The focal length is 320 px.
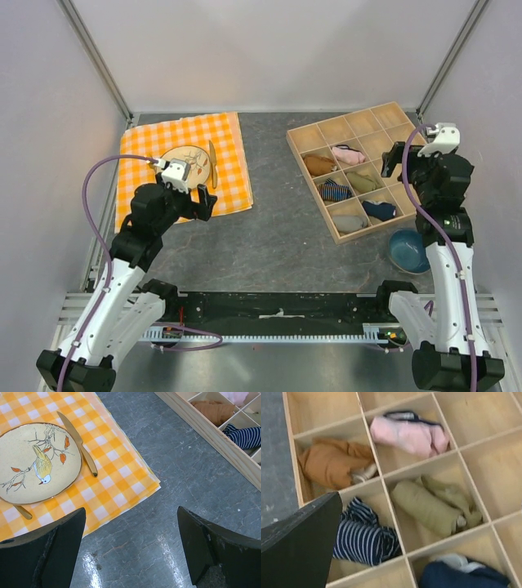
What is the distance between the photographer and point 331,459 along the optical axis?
1.485 feet

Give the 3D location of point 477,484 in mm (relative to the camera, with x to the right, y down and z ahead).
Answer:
(123, -8, 449)

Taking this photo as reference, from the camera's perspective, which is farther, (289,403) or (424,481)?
(289,403)

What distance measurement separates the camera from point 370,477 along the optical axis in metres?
0.447

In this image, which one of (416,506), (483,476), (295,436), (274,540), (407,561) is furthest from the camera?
(295,436)

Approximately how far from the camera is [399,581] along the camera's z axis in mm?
424

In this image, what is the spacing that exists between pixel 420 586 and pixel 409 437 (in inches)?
7.96

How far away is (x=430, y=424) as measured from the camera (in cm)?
47.0

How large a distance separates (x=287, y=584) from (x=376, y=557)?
0.959ft

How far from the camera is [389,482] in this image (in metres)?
0.443

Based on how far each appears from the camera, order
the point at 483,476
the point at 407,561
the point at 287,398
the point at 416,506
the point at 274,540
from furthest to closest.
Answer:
the point at 287,398 → the point at 483,476 → the point at 416,506 → the point at 407,561 → the point at 274,540

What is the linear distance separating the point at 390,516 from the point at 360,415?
6.19 inches

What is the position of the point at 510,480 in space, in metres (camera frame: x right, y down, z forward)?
(0.169, -0.013, 0.441)

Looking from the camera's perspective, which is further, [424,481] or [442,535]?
[424,481]

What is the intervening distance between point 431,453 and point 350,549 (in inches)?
6.76

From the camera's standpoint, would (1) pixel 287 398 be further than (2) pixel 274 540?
Yes

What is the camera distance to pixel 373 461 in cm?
46.0

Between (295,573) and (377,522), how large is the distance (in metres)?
0.332

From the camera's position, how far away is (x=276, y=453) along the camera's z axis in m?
0.545

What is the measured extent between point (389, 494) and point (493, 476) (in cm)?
15.1

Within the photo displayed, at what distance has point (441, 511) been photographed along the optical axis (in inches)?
15.90

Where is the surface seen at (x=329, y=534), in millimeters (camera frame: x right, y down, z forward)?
(-25, 18, 138)

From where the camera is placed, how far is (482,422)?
0.487 metres
